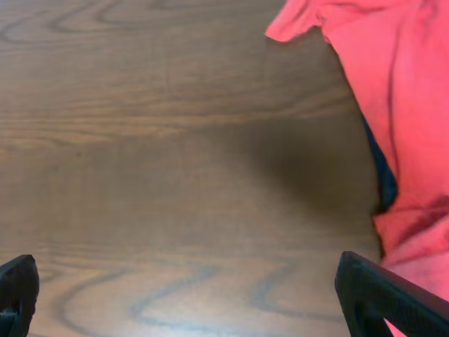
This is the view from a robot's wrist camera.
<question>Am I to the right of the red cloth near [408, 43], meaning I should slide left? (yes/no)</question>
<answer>No</answer>
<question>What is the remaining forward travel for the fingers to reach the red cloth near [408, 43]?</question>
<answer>30.4 centimeters</answer>
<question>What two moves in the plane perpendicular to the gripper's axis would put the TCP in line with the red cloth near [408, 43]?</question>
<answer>25.6 centimeters to the right, 5.7 centimeters up</answer>
